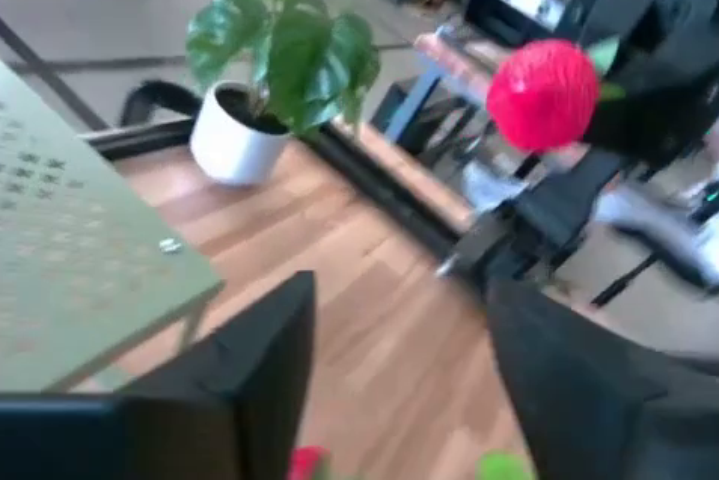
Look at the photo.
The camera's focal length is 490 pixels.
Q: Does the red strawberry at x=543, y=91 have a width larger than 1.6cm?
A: yes
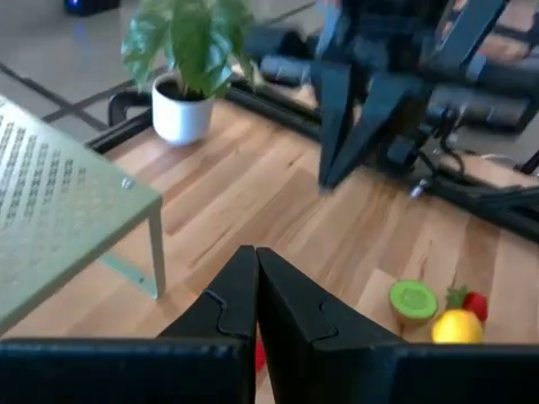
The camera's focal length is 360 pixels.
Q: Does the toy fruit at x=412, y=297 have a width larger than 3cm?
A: yes
